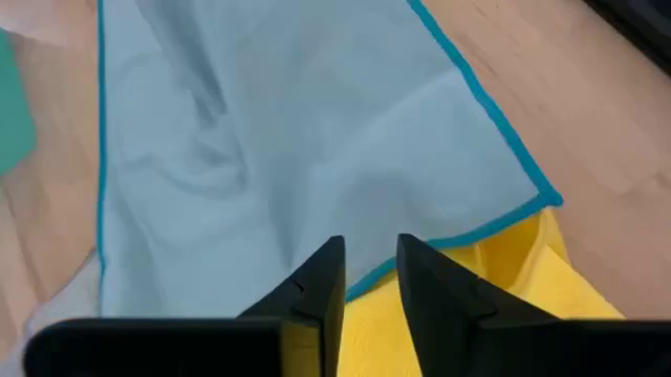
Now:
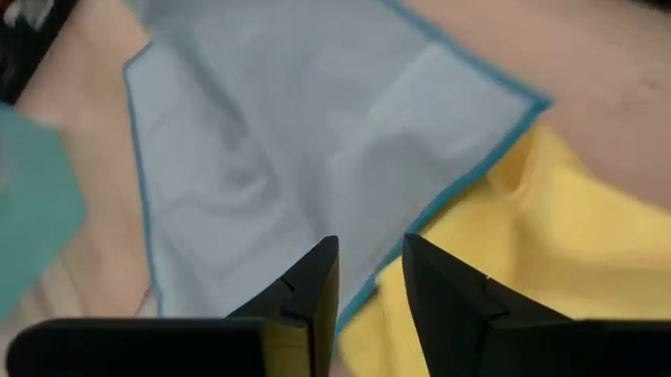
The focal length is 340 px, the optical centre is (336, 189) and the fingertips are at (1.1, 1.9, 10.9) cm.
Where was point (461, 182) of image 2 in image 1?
[445, 243]
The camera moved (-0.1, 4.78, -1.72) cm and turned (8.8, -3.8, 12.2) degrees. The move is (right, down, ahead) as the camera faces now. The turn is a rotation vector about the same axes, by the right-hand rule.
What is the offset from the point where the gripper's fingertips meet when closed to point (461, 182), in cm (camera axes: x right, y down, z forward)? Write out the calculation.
Same point in image 1: (445, 243)
Lens distortion: small
With the camera's turn undone = (445, 243) rotated by (-8.8, 3.8, -12.2) degrees = (490, 271)
Shift in y = 271 - 182 = 89 px
Pixels from centre = 271 - 189 = 82 px
Depth = (focal length * move down - pixels from centre * move ahead) / shift = (340 * 4.78 - 82 * (-1.72)) / 89 = (1625.2 - (-141.04)) / 89 = 1766.24 / 89 = 19.8 cm
Right of the camera = (x - centre x) * depth / focal length = (461 - 336) * 19.8 / 340 = 7.3 cm
Down from the camera = (y - centre y) * depth / focal length = (182 - 189) * 19.8 / 340 = -0.4 cm
Offset = (right, down, depth) - fingertips = (7.3, -0.4, 19.8) - (1.1, 1.9, 10.9) = (6.2, -2.3, 8.9) cm
Between the fingers? no
